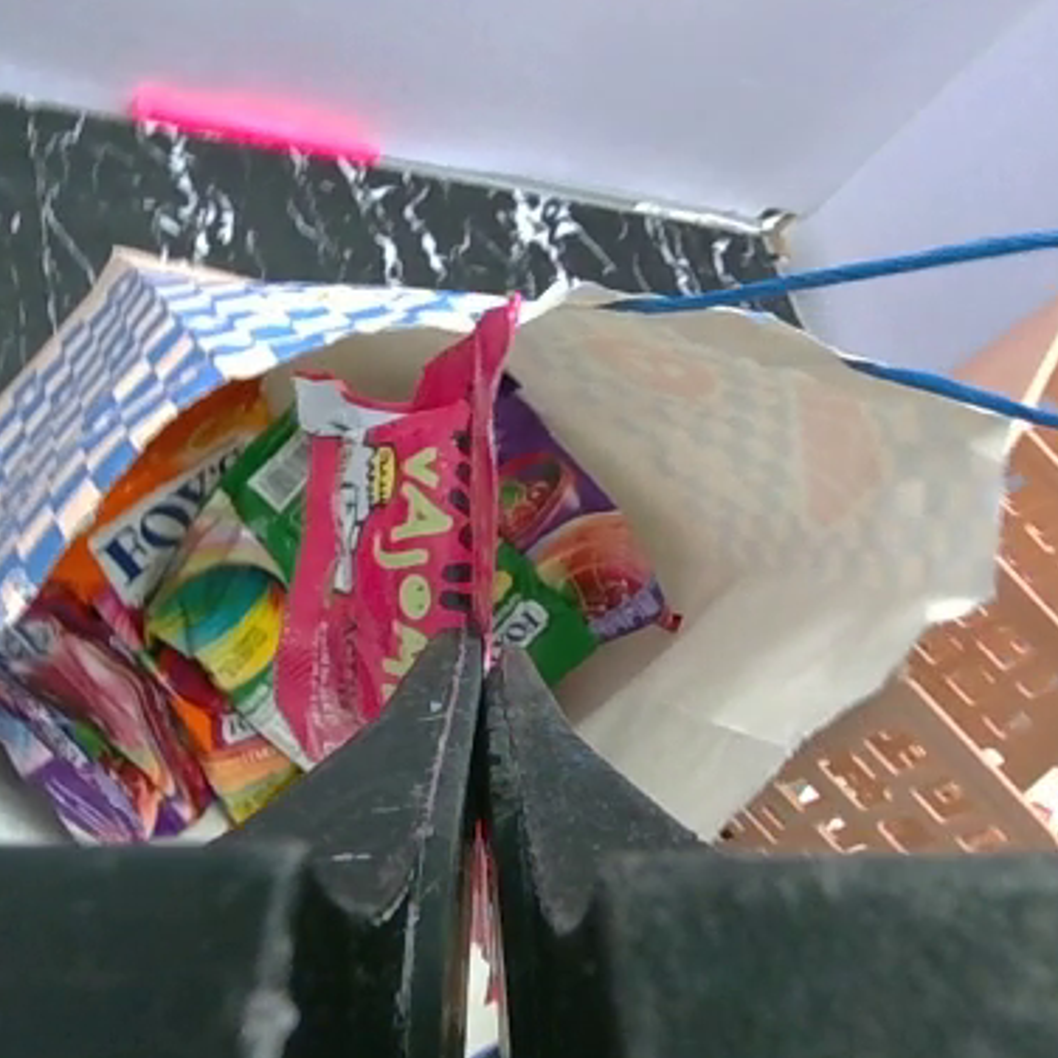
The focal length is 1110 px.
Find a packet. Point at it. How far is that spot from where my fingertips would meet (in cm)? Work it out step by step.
Where the fingertips would meet: pixel (480, 663), depth: about 14.9 cm
Packet: pixel (555, 513), depth: about 47.4 cm
Forward = object depth - fingertip depth = 47.4 - 14.9 = 32.5 cm
Right of the fingertips: about 2.8 cm
Down from the fingertips: about -2.3 cm
Total distance = sqrt(forward^2 + right^2 + down^2) = sqrt(32.5^2 + 2.8^2 + (-2.3)^2) = 32.7 cm
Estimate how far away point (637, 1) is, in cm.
71.0
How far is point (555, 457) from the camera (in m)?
0.47
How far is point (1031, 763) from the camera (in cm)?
39.7
